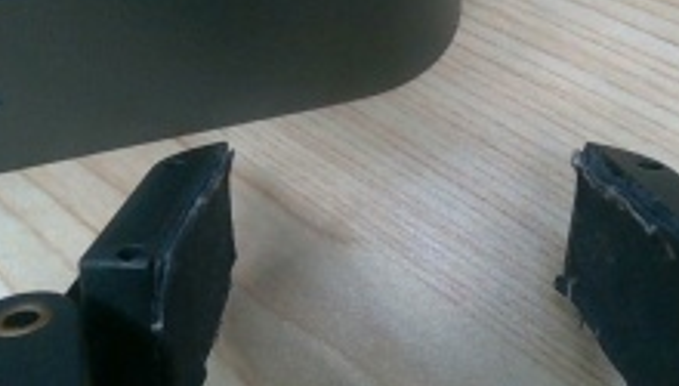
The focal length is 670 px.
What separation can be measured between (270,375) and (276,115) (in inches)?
1.90

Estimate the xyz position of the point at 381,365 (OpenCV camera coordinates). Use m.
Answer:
(0.006, 0.027, 0.104)

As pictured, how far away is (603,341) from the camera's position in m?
0.084

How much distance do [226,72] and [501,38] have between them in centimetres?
5.7

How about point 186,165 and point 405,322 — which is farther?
point 405,322

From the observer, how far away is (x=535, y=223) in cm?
11.5

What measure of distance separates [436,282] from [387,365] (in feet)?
0.052

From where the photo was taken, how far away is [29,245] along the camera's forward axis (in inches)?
4.62

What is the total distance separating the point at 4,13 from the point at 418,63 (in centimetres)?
7.1

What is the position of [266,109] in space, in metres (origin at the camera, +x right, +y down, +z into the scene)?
(-0.014, -0.016, 0.125)

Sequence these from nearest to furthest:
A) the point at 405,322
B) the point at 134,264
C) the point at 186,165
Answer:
the point at 134,264, the point at 186,165, the point at 405,322

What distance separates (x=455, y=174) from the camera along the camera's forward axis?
4.72 inches

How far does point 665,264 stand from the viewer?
7.1 centimetres

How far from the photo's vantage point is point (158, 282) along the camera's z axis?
65mm

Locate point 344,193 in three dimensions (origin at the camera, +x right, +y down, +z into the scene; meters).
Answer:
(0.001, 0.000, 0.119)

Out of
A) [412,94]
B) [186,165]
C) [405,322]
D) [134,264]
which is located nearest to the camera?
[134,264]

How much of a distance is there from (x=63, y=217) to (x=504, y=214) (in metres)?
0.078

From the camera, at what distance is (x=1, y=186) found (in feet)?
0.405

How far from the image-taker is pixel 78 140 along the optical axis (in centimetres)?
12.1

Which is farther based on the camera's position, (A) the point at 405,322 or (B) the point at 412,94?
(B) the point at 412,94

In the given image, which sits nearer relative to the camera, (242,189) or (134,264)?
(134,264)

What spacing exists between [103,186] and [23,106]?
0.020 metres

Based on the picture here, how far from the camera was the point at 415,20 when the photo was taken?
0.115 meters
